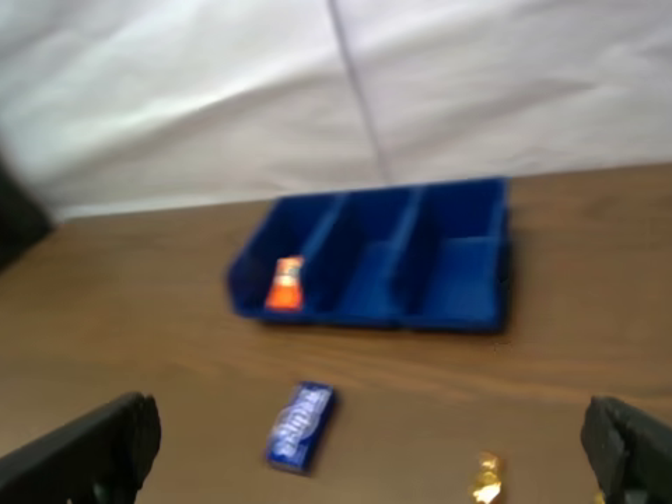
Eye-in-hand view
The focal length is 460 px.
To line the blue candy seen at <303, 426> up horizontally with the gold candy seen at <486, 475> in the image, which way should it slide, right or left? right
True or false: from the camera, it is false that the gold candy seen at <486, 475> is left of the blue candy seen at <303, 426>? true
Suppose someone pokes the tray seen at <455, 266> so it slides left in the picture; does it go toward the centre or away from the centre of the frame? toward the centre
